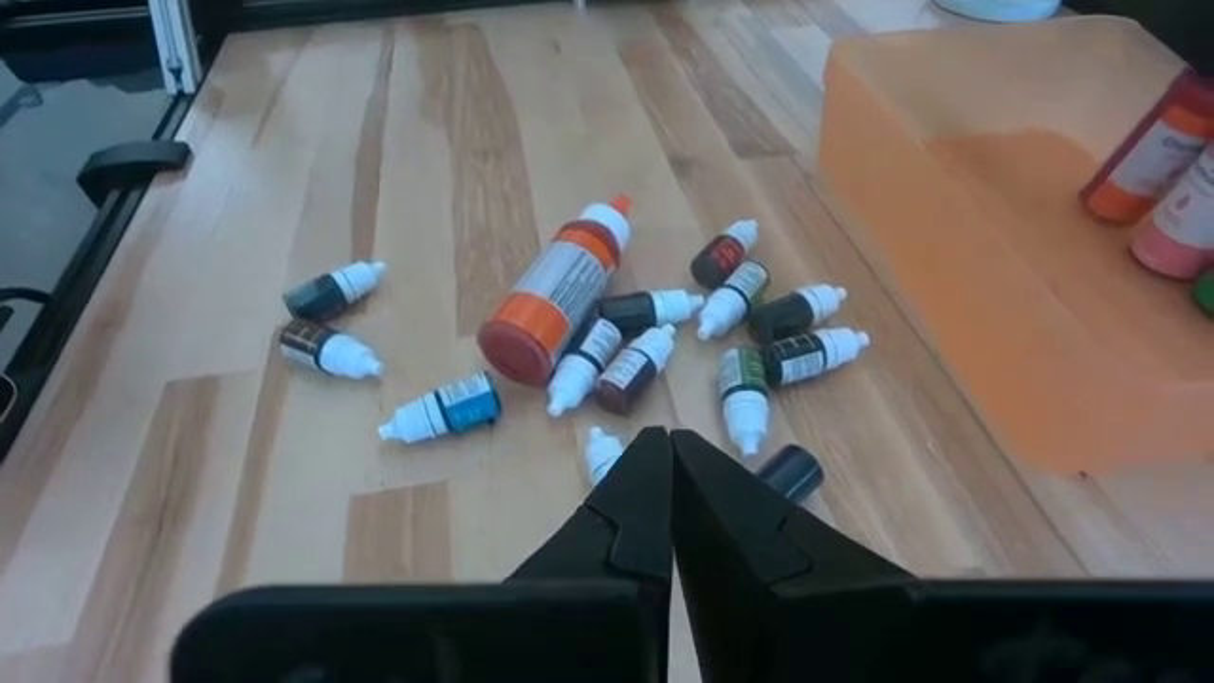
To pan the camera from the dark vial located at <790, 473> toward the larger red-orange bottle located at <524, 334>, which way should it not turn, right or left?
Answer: right
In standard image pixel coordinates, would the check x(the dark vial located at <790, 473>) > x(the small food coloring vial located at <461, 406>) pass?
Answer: yes
